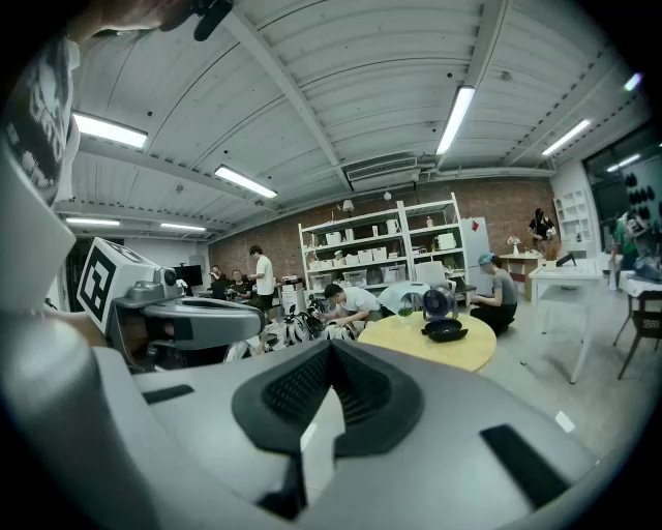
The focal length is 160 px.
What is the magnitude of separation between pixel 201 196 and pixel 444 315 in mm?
4161

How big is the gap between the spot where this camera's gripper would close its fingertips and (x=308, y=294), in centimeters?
306.0

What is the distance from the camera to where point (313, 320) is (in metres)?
2.307

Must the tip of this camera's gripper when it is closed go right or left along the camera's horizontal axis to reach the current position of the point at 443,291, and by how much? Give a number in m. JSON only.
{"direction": "right", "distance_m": 0.524}

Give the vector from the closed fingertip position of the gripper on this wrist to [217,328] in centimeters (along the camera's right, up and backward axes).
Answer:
(-8.3, 0.0, 0.4)

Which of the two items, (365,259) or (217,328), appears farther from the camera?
(365,259)

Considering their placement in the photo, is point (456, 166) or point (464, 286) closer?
point (464, 286)

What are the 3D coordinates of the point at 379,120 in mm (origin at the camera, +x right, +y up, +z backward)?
(648, 1894, -1605)

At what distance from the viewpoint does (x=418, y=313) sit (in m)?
0.832

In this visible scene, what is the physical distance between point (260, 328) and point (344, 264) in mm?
2793

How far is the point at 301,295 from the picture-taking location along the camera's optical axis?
3358 millimetres

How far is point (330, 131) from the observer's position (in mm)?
1787

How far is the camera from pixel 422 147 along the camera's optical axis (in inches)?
84.40

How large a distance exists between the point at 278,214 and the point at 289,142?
2.272 meters

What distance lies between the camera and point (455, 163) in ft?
8.271

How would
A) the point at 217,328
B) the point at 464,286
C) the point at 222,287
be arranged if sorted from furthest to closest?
1. the point at 222,287
2. the point at 464,286
3. the point at 217,328

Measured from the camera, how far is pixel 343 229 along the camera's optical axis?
3306 millimetres

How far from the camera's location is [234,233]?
14.646 feet

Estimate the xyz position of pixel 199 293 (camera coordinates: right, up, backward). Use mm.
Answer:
(-4501, -1077, -4342)

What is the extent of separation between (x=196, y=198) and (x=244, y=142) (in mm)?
1981

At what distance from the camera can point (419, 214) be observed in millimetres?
2900

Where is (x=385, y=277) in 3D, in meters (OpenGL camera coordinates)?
(0.935, -0.272, -2.569)

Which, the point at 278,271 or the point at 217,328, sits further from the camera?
the point at 278,271

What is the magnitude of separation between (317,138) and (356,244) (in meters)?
2.062

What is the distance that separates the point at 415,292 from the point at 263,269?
2.526 metres

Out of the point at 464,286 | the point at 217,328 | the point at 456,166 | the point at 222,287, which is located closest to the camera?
the point at 217,328

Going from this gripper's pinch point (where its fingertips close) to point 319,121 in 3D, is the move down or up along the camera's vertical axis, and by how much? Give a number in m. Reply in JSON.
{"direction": "up", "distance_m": 1.809}
